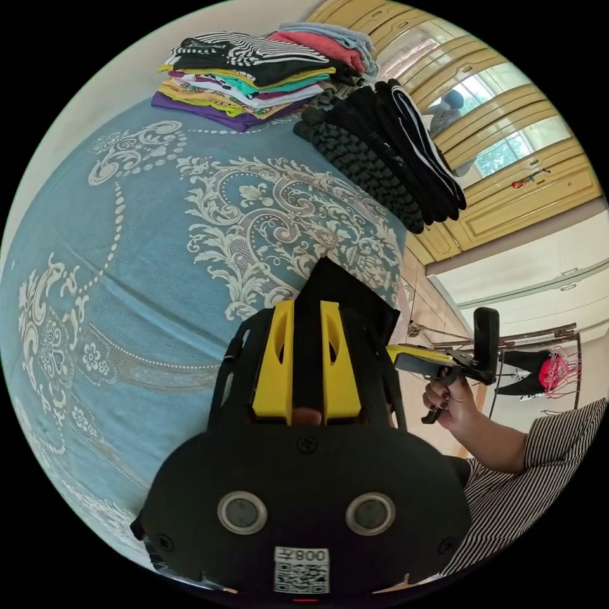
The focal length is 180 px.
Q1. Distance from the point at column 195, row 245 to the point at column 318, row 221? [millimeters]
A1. 175 mm.

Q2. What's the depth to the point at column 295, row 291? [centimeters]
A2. 22 cm.

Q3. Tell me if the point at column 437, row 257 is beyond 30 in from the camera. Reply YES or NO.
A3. YES.

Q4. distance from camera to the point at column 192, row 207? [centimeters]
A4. 18 cm.

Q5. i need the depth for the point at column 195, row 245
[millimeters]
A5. 174 mm.

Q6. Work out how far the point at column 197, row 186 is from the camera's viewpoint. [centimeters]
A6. 18 cm.

